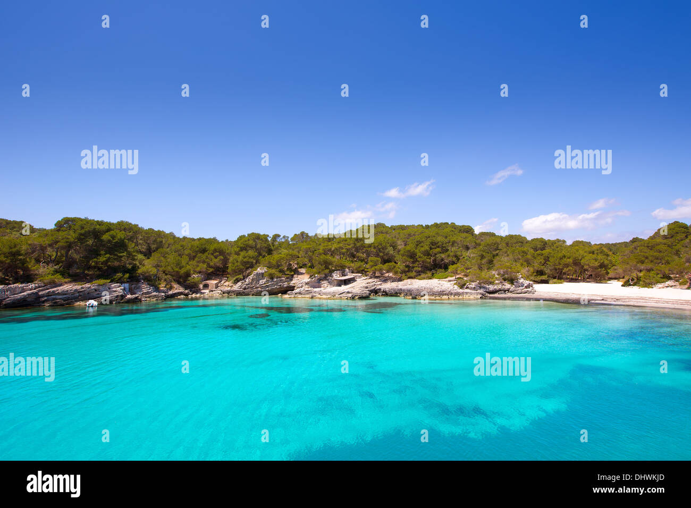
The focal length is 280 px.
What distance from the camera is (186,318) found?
89.4 feet

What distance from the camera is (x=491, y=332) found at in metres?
19.4

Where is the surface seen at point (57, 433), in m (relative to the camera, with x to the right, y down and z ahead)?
(-7.98, 4.99, 7.89)

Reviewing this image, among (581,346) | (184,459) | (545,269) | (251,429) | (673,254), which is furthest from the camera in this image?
(545,269)

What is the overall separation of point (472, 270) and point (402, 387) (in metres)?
39.4

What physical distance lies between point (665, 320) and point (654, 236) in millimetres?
42267

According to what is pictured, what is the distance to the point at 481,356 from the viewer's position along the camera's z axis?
14.3m

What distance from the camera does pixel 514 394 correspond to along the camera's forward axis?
10219mm

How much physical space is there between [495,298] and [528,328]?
19.3 metres

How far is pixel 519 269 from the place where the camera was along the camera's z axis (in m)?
46.4

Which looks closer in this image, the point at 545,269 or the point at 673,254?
the point at 673,254

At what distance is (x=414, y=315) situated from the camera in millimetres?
27203

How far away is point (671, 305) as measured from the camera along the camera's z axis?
27328 mm

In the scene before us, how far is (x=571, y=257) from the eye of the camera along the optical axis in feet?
148

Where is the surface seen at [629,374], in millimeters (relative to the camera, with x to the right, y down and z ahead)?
(11634, 4952, 11648)

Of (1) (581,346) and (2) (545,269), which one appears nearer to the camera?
(1) (581,346)

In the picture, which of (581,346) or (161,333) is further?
(161,333)

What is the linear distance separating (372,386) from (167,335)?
16587mm

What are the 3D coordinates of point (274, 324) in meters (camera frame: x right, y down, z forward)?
(-6.10, 6.06, 24.47)

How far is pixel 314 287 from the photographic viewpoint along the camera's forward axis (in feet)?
162

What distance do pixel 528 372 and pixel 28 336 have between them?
30554 millimetres

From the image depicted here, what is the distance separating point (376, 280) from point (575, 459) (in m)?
41.7

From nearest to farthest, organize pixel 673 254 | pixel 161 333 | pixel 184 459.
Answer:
pixel 184 459 < pixel 161 333 < pixel 673 254
